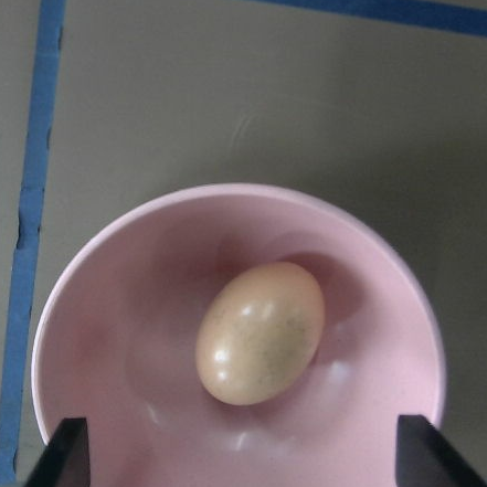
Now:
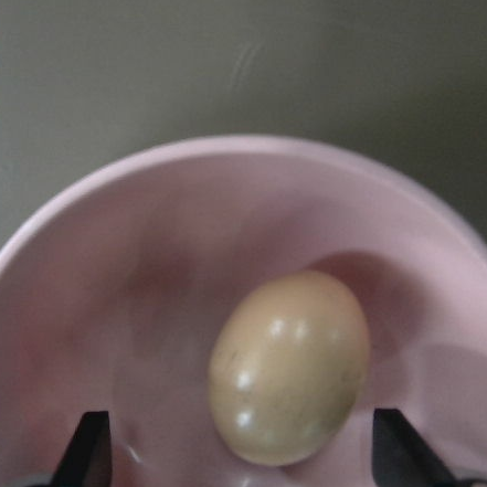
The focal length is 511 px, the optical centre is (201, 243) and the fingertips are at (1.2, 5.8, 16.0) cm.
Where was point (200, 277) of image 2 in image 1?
[198, 276]
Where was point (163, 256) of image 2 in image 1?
[175, 265]
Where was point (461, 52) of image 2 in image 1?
[405, 124]
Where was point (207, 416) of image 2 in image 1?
[195, 371]
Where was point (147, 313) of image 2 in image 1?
[161, 306]
